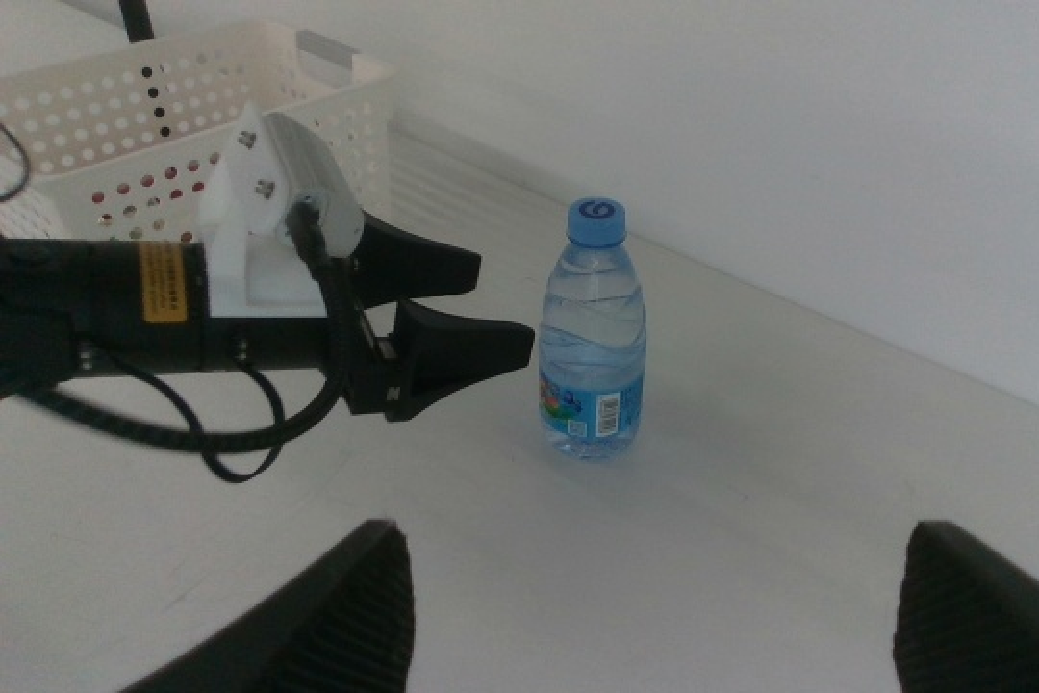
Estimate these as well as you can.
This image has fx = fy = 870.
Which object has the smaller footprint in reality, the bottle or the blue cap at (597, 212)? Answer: The blue cap.
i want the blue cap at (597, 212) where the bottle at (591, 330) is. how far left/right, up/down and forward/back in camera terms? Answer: 3mm to the left, 63mm down, 11mm forward.
